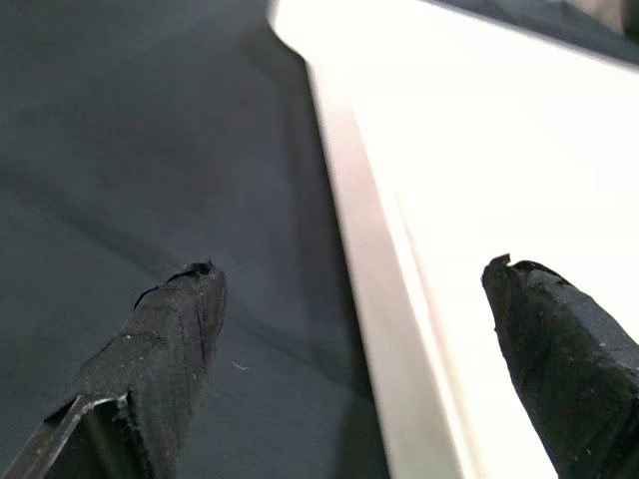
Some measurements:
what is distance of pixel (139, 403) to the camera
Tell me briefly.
Roughly 6 cm from the viewpoint.
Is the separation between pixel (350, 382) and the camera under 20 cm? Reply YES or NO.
YES
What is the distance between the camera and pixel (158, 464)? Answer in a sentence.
I'd say 7 cm.
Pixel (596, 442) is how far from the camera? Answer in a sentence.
I'd say 6 cm.
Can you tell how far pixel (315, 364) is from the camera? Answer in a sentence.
It's 14 cm away.
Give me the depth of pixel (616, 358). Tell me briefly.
Depth: 6 cm.
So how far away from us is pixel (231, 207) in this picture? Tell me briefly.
16 cm.
